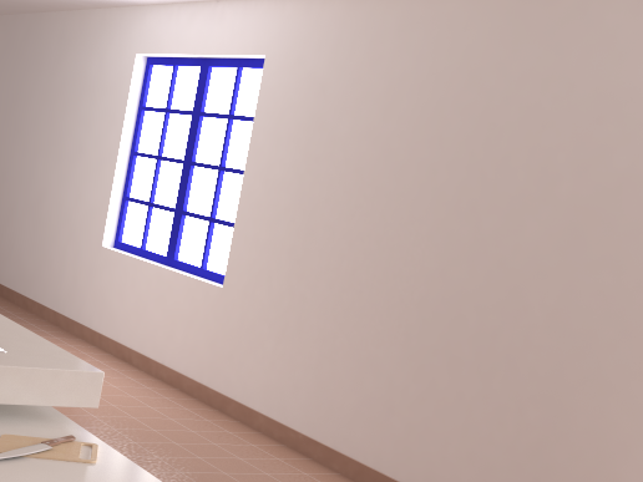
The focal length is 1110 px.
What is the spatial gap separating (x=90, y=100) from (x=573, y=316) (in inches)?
199

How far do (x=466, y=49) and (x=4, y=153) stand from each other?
19.0 ft

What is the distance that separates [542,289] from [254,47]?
2.80m

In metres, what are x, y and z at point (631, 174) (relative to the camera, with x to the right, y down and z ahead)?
(1.23, -0.26, 4.47)

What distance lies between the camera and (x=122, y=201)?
8.12 m

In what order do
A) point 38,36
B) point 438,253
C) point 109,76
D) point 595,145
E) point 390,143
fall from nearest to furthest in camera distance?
point 595,145 < point 438,253 < point 390,143 < point 109,76 < point 38,36

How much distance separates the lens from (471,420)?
4.98m

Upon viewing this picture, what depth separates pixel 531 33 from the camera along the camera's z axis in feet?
16.4

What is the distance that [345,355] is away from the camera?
18.8 ft

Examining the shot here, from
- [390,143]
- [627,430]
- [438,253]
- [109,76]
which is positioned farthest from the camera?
[109,76]

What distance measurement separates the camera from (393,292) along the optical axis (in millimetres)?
5495

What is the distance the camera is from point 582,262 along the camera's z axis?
460 centimetres

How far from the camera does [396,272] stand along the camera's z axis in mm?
5493

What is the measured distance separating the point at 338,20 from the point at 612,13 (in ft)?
6.15

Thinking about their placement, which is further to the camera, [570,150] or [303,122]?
[303,122]

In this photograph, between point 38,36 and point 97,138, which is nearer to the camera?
point 97,138

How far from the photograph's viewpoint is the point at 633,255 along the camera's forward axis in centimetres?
441

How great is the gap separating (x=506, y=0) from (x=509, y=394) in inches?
70.7

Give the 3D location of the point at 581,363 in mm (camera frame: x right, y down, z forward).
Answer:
(1052, 496, 4544)

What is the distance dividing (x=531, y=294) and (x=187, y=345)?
2818mm

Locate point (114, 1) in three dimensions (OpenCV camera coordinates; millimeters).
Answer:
(-1533, -1766, 8107)

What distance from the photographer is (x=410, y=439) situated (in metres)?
5.27

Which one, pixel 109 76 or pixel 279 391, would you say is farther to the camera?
pixel 109 76
